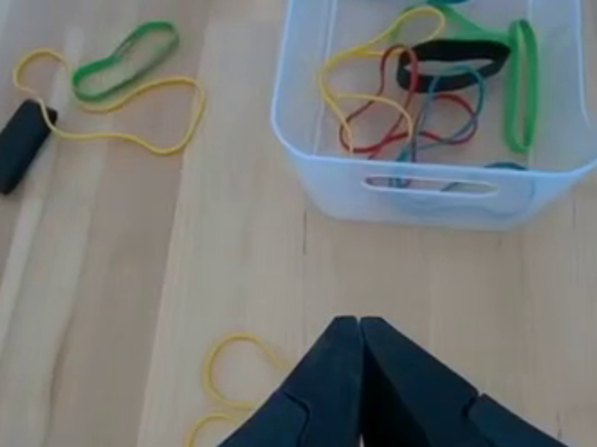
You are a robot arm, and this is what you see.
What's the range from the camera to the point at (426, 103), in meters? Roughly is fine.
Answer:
I'd say 0.33 m.
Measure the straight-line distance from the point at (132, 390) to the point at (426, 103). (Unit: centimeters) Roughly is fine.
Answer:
Approximately 22 cm.
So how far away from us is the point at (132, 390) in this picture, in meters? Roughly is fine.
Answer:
0.29 m.
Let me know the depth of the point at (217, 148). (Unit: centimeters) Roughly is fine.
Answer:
Maybe 34 cm.
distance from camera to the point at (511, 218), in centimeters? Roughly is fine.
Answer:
Roughly 29 cm.
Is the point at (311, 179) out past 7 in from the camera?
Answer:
Yes
